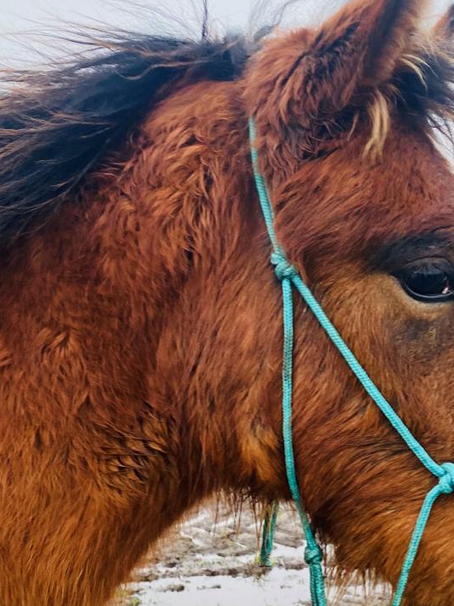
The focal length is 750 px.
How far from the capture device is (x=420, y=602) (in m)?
1.66

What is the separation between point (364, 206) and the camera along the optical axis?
1711 millimetres

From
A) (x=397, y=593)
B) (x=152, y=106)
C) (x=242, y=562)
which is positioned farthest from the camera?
(x=242, y=562)

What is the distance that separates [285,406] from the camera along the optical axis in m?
1.64

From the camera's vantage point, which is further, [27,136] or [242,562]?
[242,562]

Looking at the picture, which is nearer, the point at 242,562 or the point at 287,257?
the point at 287,257

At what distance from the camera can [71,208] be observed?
1838 mm

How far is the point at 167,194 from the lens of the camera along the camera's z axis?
1785 mm

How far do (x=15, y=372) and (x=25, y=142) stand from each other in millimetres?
544

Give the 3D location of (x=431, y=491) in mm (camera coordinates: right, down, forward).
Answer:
(454, 418, 1600)

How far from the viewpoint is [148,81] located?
79.0 inches

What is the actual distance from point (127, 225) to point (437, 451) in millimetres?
864

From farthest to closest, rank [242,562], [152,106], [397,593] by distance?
[242,562] → [152,106] → [397,593]

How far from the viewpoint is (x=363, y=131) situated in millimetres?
1783

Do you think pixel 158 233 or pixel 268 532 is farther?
pixel 268 532

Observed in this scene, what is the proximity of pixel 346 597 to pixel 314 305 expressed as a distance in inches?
188

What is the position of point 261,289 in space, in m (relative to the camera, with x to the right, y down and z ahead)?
(0.08, -0.03, 1.71)

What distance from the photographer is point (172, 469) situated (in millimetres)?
1743

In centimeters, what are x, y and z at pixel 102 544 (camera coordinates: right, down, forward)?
(-28, 54, 166)

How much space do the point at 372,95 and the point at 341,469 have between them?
0.86 metres

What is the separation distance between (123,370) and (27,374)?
0.20m

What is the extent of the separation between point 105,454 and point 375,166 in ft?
2.91

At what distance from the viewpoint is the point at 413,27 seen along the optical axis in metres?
1.75
